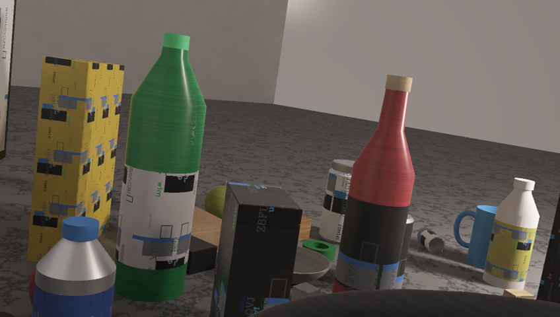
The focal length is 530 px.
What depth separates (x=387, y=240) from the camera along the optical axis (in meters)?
0.631

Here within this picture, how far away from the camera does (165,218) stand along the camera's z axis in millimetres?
613

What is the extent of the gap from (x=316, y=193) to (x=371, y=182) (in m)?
0.774

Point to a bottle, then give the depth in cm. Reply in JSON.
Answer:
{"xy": [378, 200], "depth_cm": 62.4}

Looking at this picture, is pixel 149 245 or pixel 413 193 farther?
pixel 413 193

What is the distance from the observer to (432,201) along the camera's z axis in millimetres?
1512

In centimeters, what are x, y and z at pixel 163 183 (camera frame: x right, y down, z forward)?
(-13.2, 2.9, 60.4)

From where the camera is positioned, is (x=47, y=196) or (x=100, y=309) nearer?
(x=100, y=309)

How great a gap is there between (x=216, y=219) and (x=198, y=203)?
0.804 feet

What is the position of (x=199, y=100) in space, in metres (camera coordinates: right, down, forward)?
(-0.094, -0.068, 0.618)

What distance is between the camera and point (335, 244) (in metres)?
0.966

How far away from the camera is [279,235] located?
0.500 m

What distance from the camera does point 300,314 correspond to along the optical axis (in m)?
0.273

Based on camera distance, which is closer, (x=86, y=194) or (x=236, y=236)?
(x=236, y=236)

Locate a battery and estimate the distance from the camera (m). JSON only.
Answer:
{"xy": [430, 240], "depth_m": 0.988}

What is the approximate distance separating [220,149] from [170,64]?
1.327 meters

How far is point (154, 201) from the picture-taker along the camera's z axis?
1.988ft

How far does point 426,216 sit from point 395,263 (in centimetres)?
69.8

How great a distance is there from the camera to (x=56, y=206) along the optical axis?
682mm
